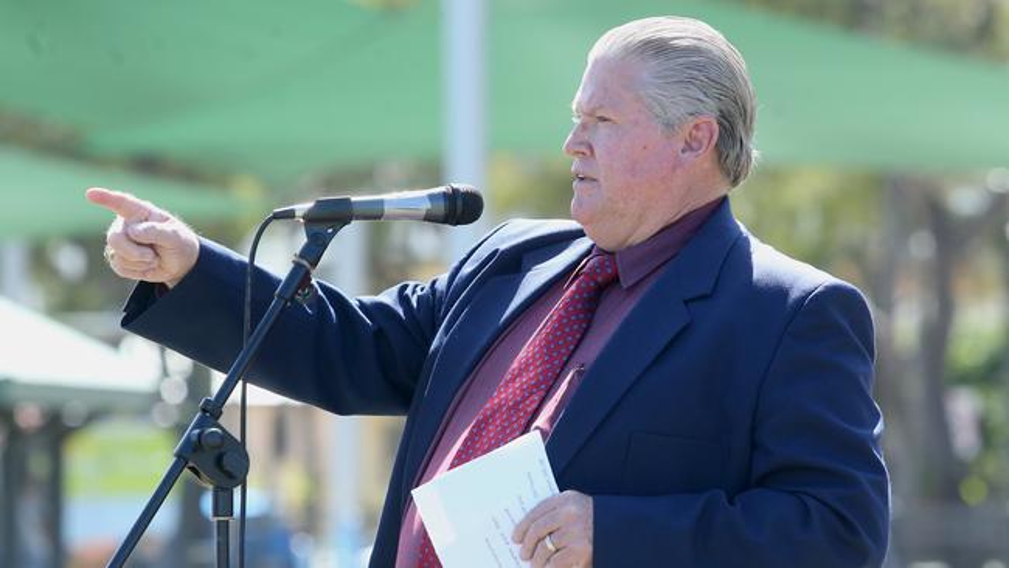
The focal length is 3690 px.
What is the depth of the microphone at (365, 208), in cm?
596.5
